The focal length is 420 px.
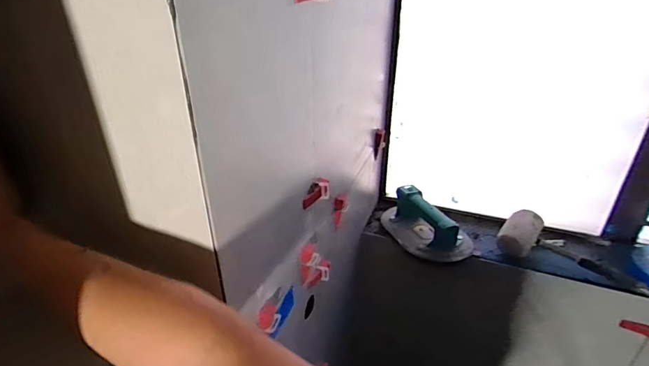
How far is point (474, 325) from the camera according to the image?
108.5 cm

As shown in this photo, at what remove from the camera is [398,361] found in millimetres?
1209

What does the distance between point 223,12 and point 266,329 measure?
38.7cm

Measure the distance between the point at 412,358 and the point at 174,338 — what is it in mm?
1017

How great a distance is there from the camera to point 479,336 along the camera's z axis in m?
1.094

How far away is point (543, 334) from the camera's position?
1.005 m

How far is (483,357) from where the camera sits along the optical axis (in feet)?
3.656

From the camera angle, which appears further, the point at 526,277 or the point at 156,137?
the point at 526,277

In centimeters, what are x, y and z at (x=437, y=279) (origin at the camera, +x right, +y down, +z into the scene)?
(27.5, 23.8, 105.7)

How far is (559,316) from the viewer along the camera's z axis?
0.966m

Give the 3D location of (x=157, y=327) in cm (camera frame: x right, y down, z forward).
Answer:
(-13.2, 11.4, 31.8)

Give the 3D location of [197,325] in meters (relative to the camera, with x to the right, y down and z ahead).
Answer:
(-0.100, 0.112, 0.318)

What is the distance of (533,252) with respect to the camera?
0.949 metres

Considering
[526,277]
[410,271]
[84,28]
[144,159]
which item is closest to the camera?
[84,28]

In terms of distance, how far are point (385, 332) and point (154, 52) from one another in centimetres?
106.7

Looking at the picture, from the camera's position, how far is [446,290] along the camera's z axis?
1.066 m

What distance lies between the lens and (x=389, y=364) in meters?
1.221

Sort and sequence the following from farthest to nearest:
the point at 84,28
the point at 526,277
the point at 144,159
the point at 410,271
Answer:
the point at 410,271 > the point at 526,277 > the point at 144,159 > the point at 84,28

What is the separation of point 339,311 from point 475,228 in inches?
17.14

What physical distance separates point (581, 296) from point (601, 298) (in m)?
0.033

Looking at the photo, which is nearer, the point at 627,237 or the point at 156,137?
the point at 156,137

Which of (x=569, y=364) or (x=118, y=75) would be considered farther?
(x=569, y=364)

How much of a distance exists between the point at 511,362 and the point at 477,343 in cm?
8.8
